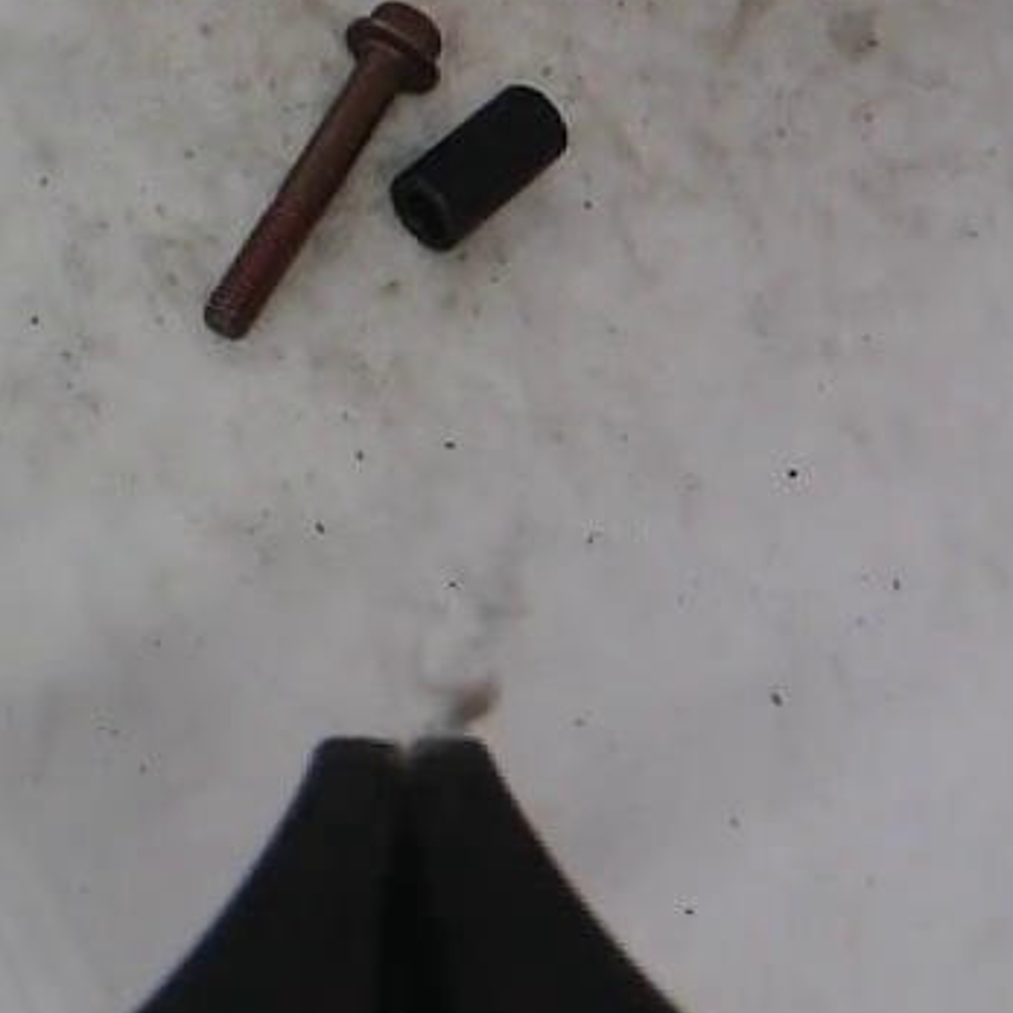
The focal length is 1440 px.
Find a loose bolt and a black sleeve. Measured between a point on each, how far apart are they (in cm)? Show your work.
Loose bolt: pixel (316, 159), depth ≈ 27.5 cm
Black sleeve: pixel (480, 164), depth ≈ 27.8 cm
Offset across the image ≈ 3.1 cm
Depth offset = 27.8 - 27.5 = 0.3 cm
Straight-line distance = sqrt(offset across the image^2 + depth offset^2) = sqrt(3.1^2 + 0.3^2) = 3.1 cm
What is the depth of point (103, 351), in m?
0.26
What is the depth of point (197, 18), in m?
0.28
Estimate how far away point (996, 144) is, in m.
0.33
